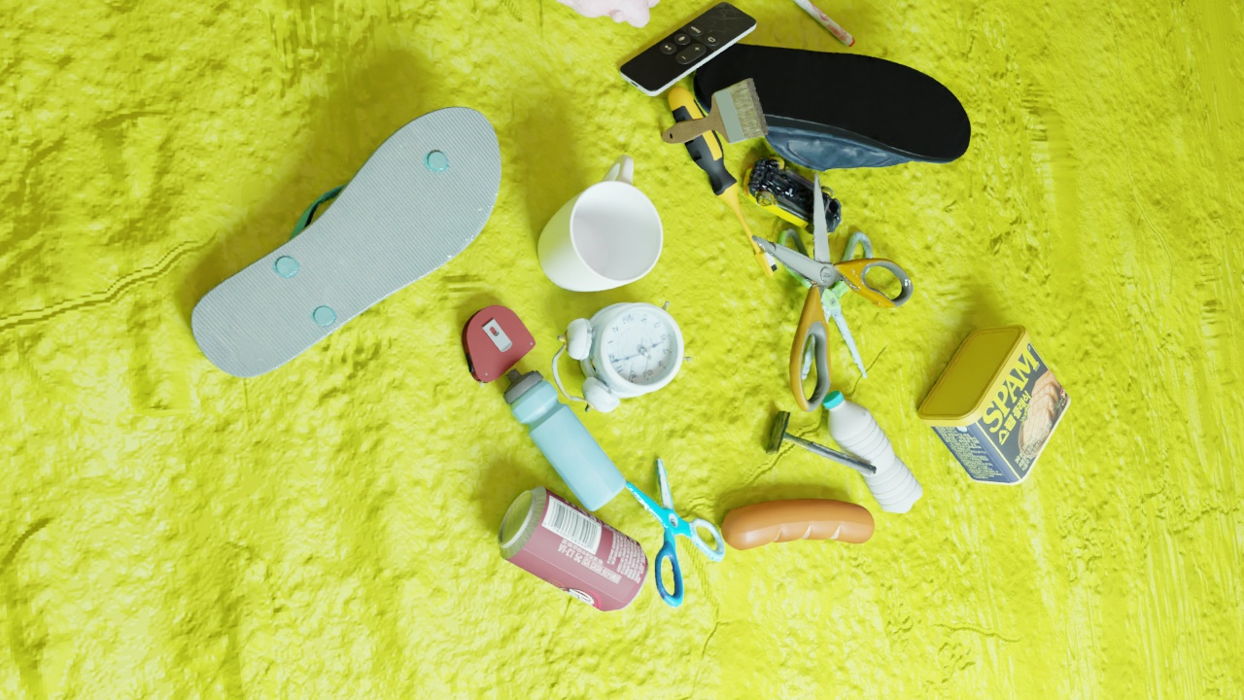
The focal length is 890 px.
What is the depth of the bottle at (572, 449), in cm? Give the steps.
Endpoints: (510, 371), (610, 501)
Actual size ≈ 13.2 cm
Apparent size = sqrt((610 - 510)^2 + (501 - 371)^2) = 164 px
Distance from the camera = focal length * actual size / apparent size = 890 * 13.2 / 164 = 71.6 cm
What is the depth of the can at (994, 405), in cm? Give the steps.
Endpoints: (1035, 347), (957, 460)
Actual size ≈ 14.2 cm
Apparent size = sqrt((1035 - 957)^2 + (460 - 347)^2) = 137 px
Distance from the camera = focal length * actual size / apparent size = 890 * 14.2 / 137 = 92.2 cm
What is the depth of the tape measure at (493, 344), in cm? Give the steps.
Endpoints: (468, 368), (524, 323)
Actual size ≈ 5.7 cm
Apparent size = sqrt((524 - 468)^2 + (368 - 323)^2) = 72 px
Distance from the camera = focal length * actual size / apparent size = 890 * 5.7 / 72 = 70.5 cm
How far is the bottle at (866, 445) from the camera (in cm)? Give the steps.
Endpoints: (829, 392), (909, 509)
Actual size ≈ 13.8 cm
Apparent size = sqrt((909 - 829)^2 + (509 - 392)^2) = 142 px
Distance from the camera = focal length * actual size / apparent size = 890 * 13.8 / 142 = 86.5 cm
